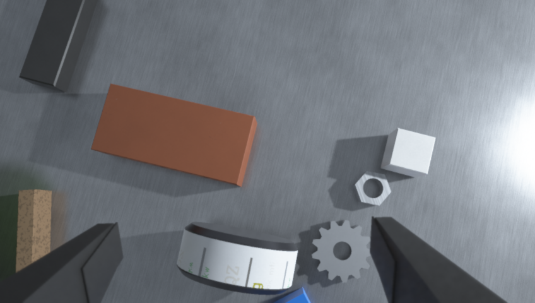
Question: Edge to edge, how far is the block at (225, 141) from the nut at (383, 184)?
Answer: 9.2 centimeters

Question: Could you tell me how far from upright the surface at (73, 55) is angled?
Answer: 0°

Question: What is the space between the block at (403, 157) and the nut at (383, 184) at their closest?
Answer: 0.6 centimeters

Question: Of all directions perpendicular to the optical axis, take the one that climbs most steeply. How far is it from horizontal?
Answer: 9°

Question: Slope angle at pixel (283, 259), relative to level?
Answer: 52°

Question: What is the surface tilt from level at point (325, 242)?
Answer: 0°

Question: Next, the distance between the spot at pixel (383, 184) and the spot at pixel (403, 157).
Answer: 2.9 centimeters

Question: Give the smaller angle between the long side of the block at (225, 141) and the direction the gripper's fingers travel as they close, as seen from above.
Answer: 15°

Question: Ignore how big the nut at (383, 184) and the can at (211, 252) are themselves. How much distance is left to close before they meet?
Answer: 6.7 centimeters

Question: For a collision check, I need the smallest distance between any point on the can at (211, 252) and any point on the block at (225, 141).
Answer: 3.4 centimeters

